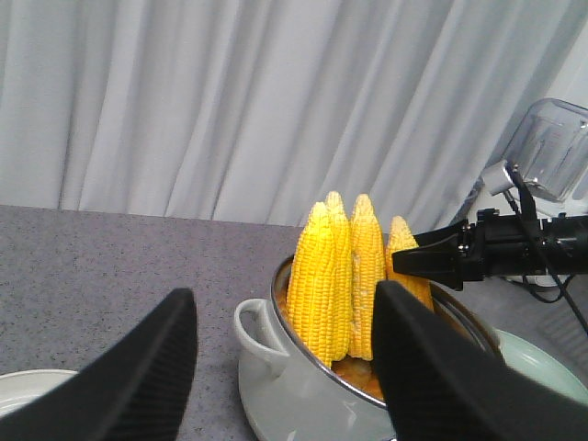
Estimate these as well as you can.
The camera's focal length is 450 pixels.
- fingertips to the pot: right: 0.01 meters / down: 0.22 meters / forward: 0.19 meters
